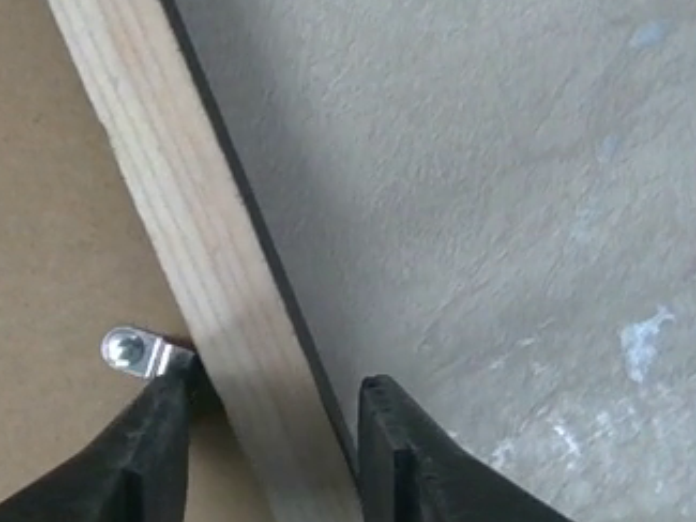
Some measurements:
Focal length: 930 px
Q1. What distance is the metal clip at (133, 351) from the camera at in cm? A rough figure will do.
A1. 16

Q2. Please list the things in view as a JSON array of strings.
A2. ["wooden strip", "brown board", "metal clip", "grey surface", "black gripper fingers"]

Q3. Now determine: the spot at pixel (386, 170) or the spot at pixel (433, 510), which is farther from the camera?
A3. spot at pixel (386, 170)

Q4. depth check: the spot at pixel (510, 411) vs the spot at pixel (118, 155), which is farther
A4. spot at pixel (510, 411)

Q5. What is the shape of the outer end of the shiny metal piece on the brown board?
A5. Rounded

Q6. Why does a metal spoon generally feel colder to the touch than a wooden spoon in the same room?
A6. Metal conducts heat away from the hand more quickly than wood does.

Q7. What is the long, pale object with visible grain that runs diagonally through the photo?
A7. A strip of wood

